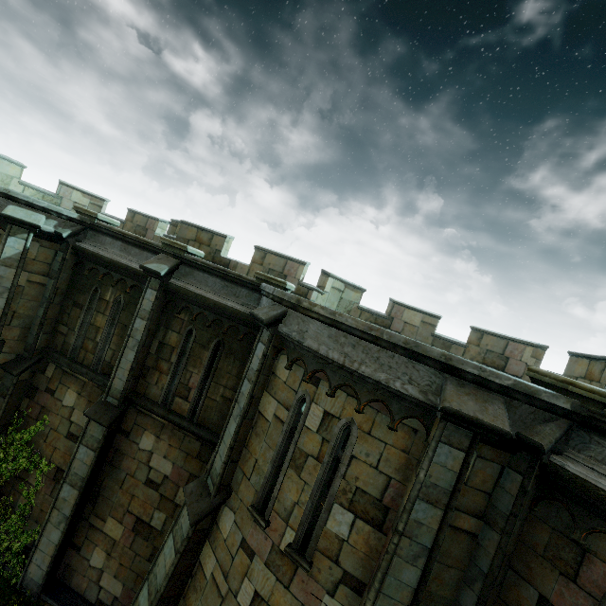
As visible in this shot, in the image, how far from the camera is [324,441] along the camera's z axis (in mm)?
5379

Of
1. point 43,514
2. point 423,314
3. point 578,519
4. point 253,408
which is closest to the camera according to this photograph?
point 578,519

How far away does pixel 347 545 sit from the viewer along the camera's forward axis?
4984mm

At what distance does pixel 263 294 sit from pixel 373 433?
4183mm

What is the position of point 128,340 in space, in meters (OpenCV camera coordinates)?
(-5.14, 1.10, 8.92)

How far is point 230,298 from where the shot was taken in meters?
8.62

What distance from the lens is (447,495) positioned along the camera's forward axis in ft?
14.4

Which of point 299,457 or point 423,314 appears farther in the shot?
point 423,314

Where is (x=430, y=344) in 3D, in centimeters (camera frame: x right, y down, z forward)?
(558, 181, 1328)

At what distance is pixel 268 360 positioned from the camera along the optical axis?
657cm

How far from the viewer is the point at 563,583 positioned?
4086 mm

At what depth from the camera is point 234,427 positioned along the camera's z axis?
666cm

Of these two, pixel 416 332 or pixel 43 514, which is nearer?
pixel 43 514

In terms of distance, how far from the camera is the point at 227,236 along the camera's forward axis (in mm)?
12781

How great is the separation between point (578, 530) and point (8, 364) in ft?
45.9

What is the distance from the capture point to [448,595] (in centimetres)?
465

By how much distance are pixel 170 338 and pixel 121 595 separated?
715cm

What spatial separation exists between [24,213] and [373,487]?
11.3m

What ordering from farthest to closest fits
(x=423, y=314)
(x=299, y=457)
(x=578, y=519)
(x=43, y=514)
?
(x=423, y=314) > (x=43, y=514) > (x=299, y=457) > (x=578, y=519)

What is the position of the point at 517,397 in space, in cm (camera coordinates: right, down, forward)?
(302, 133, 426)

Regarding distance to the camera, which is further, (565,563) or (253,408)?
(253,408)

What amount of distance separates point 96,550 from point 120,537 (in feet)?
2.86

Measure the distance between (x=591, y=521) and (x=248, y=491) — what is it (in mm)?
5491
